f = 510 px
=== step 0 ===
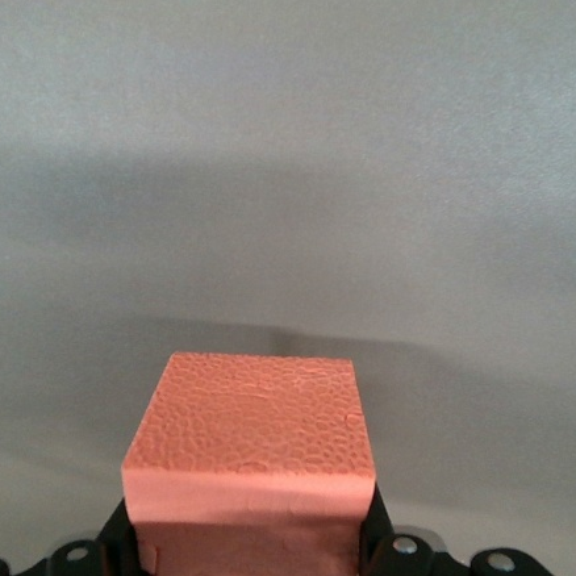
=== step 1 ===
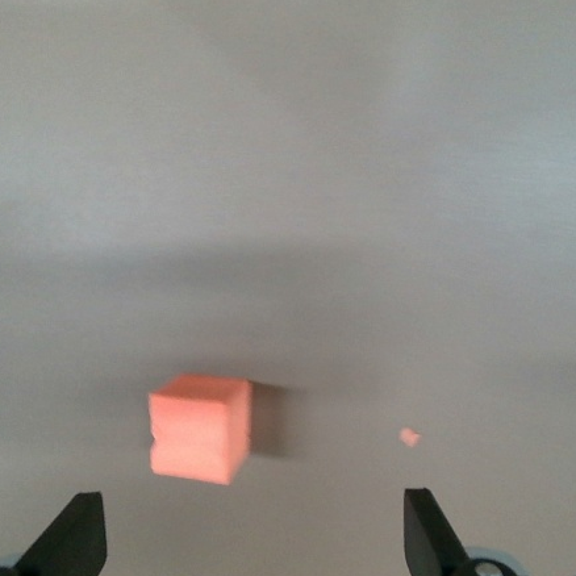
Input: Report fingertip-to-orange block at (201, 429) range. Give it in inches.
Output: 8.2 in
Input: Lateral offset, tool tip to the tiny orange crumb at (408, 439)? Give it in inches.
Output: 4.2 in to the right
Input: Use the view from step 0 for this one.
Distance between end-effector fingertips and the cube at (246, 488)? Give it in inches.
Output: 1.7 in
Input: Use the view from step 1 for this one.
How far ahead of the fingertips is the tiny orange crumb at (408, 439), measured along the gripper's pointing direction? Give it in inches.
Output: 9.0 in
